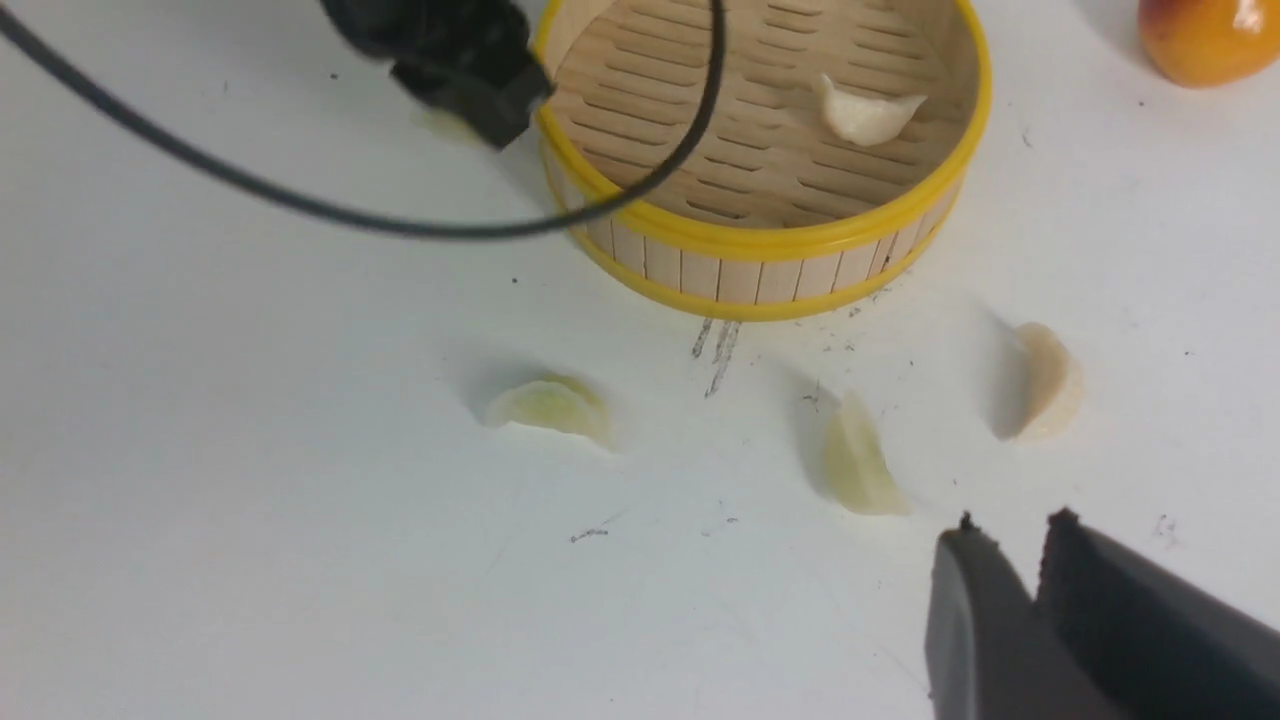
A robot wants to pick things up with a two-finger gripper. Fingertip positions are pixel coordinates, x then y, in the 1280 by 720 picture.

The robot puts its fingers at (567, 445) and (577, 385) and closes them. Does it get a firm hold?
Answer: Yes

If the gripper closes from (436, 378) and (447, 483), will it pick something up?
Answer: No

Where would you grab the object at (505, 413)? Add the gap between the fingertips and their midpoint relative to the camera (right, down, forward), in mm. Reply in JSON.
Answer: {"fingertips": [[547, 364], [556, 469]], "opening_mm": 54, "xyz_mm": [-50, 18, 419]}

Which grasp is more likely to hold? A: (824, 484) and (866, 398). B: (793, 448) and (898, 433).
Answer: B

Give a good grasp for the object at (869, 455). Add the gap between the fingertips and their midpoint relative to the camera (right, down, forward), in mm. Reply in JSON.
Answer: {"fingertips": [[800, 474], [902, 448]], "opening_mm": 48, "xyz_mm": [87, 38, 408]}

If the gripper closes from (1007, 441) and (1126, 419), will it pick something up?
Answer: No

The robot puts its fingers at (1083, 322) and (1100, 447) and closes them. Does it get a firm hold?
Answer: No

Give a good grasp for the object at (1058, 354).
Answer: [[987, 396], [1101, 370]]

